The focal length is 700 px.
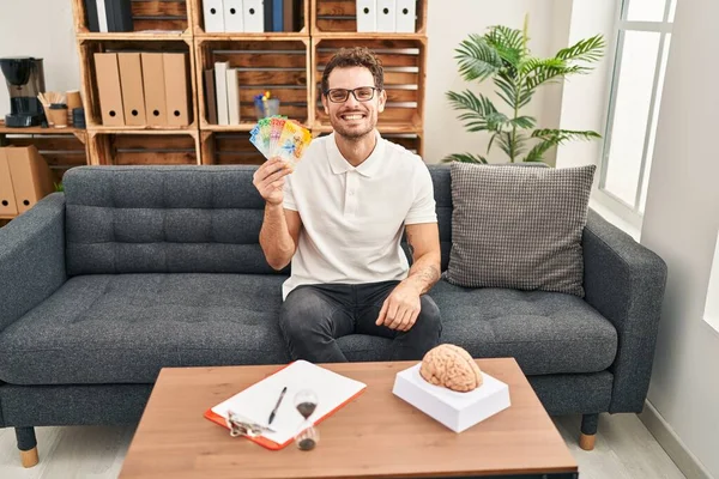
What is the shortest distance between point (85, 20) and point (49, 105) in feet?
1.51

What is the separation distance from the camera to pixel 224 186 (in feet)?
8.33

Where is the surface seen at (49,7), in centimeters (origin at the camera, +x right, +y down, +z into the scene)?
(-157, -118, 355)

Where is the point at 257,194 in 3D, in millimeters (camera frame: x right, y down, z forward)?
(-372, -163, 2537)

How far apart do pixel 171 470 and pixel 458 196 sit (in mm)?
1481

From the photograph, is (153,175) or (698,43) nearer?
(698,43)

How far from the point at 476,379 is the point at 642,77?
2126 mm

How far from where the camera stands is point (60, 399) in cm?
209

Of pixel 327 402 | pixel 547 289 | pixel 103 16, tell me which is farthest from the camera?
pixel 103 16

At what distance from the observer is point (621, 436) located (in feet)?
7.69

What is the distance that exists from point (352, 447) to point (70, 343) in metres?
1.04

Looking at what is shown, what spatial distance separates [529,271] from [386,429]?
1.11 meters

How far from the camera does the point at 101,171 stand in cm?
254

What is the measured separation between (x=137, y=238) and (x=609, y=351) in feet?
5.46

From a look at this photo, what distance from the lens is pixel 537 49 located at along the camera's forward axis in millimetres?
3676

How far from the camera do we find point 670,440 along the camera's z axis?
2230 mm

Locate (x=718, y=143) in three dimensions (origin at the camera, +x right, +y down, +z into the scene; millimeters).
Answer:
(1035, -278, 2016)

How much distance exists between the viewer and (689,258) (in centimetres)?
215

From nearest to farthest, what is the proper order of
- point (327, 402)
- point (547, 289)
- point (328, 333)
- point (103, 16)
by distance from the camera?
point (327, 402) < point (328, 333) < point (547, 289) < point (103, 16)

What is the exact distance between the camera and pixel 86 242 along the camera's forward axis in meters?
2.52

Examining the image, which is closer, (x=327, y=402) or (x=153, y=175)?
(x=327, y=402)

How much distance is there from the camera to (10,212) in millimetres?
3488

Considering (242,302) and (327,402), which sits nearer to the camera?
(327,402)
